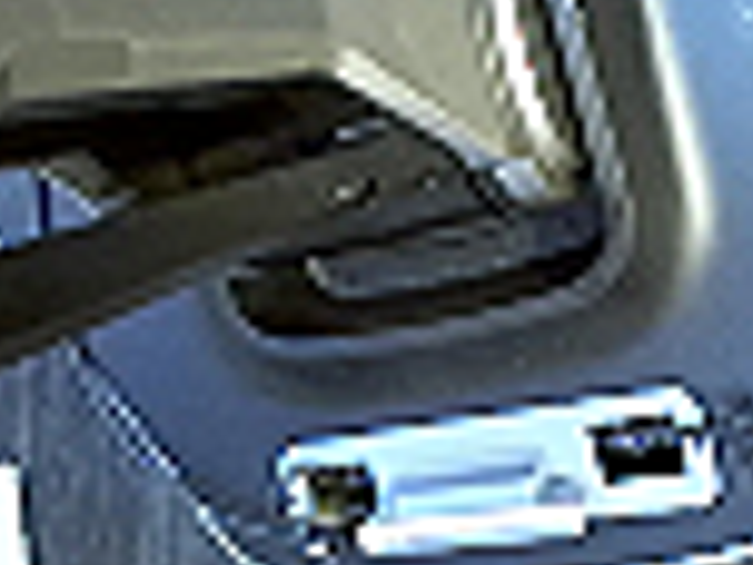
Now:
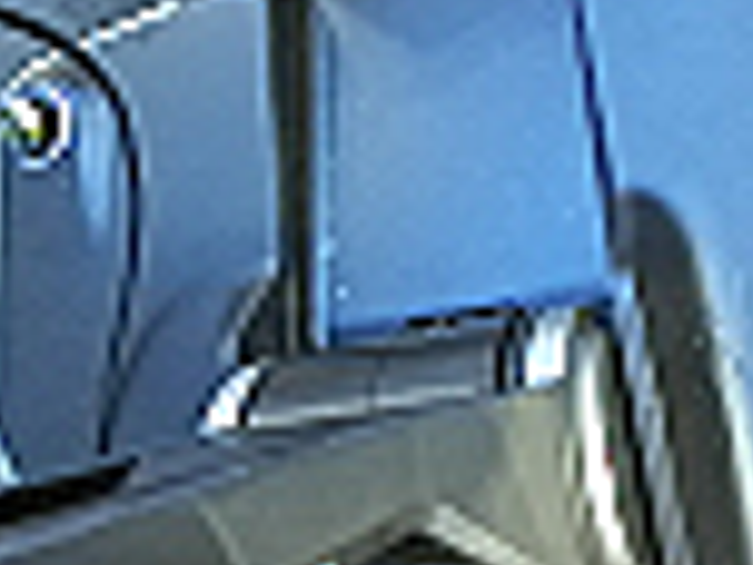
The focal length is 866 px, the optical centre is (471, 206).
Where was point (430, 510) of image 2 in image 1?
[336, 53]
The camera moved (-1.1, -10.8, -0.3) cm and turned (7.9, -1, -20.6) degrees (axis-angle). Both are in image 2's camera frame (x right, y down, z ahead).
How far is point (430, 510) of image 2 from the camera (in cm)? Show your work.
Match in image 1: (336, 53)
Lens distortion: small
With the camera's turn undone = (336, 53) rotated by (-7.9, 1, 20.6) degrees = (394, 138)
Shift in y = 138 − 510 = -372 px
Pixels from centre = 138 − 206 = -68 px
Depth = (focal length × move down − pixels from centre × move ahead) ÷ shift = (866 × (-10.8) − (-68) × (-0.3)) ÷ (-372) = (-9352.8 − 20.4) ÷ (-372) = -9373.2 ÷ (-372) = 25.2 cm
